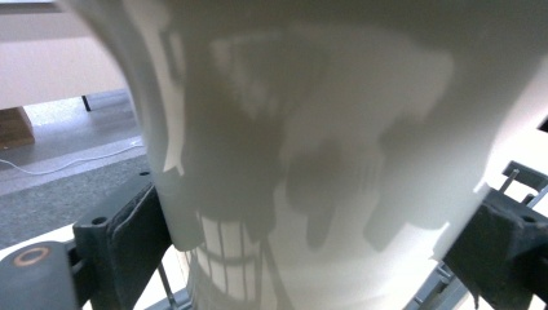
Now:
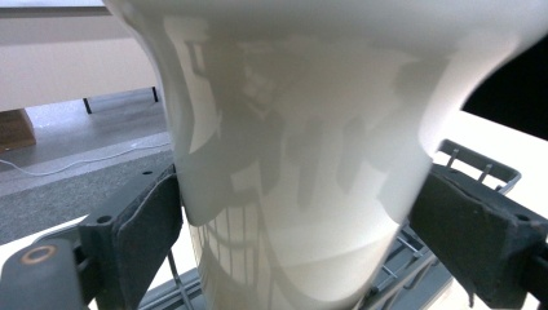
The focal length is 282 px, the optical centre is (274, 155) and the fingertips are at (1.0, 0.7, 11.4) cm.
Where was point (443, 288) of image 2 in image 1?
[462, 304]
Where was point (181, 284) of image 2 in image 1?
[176, 305]
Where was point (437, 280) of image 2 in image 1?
[455, 297]
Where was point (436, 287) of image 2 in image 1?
[453, 302]
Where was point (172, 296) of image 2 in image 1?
out of view
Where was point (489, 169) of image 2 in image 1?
[516, 175]
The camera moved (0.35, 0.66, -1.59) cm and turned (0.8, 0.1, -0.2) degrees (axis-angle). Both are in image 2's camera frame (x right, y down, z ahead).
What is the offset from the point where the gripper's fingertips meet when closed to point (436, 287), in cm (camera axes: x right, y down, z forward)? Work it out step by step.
In image 1: (453, 302)
Lens distortion: small
Without the rotation = (453, 302) rotated by (-0.8, -0.1, 0.2) degrees = (453, 308)
Shift in y = 308 - 287 = 21 px
Pixels from centre = 308 - 155 = 153 px
Depth = (focal length × move down - pixels from centre × move ahead) / shift = (282 × 0.66 - 153 × (-1.59)) / 21 = (186.12 - (-243.27)) / 21 = 429.39 / 21 = 20.4 cm
Right of the camera ≈ 11.9 cm
Down from the camera ≈ 9.7 cm
From the fingertips = (right, down, depth) - fingertips = (11.9, 9.7, 20.4) - (1.0, 0.7, 11.4) = (10.9, 9.0, 9.0) cm
Between the fingers? no
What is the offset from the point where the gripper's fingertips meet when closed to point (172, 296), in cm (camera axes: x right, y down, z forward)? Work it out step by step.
In image 1: out of view, so can't triangulate
Estimated depth ≈ 18.7 cm
Right of the camera ≈ -6.8 cm
Down from the camera ≈ 9.5 cm
From the fingertips = (right, down, depth) - fingertips = (-6.8, 9.5, 18.7) - (1.0, 0.7, 11.4) = (-7.8, 8.8, 7.3) cm
Between the fingers? no
